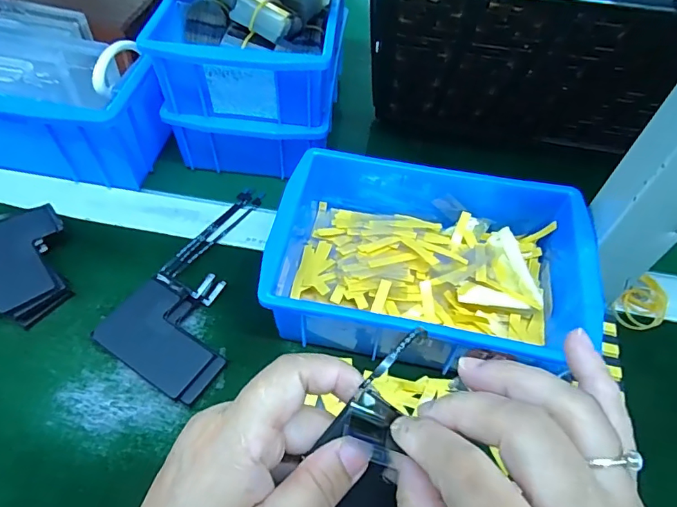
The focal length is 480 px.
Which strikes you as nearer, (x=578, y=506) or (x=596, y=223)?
(x=578, y=506)

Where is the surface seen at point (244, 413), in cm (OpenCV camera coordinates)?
(-3.4, 5.7, 17.0)

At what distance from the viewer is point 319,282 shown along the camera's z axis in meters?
0.329

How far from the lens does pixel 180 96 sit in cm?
35.9

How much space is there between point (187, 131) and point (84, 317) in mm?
166

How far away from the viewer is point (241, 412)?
0.560 feet

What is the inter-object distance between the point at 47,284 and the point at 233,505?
241 millimetres

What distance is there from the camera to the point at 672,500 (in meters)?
0.281

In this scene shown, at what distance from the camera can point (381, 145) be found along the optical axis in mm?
503

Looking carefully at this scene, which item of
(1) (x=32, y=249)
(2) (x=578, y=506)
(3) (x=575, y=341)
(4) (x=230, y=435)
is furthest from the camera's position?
(1) (x=32, y=249)

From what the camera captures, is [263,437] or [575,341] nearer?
[263,437]

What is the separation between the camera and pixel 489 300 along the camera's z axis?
317 mm

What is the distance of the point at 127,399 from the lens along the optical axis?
301mm

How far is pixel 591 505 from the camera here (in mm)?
139

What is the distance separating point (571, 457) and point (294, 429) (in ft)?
0.329

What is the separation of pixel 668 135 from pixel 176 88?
31.7cm

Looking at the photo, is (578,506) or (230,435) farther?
(230,435)

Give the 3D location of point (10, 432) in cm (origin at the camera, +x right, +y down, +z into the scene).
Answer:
(-19.5, 10.6, 28.4)

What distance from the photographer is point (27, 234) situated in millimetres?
340

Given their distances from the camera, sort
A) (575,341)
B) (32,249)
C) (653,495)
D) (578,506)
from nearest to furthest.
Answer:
(578,506), (575,341), (653,495), (32,249)

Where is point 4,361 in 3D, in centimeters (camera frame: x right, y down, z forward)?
(-21.6, 7.0, 30.9)

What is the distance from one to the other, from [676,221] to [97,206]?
16.10 inches

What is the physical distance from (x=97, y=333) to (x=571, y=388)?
0.920ft
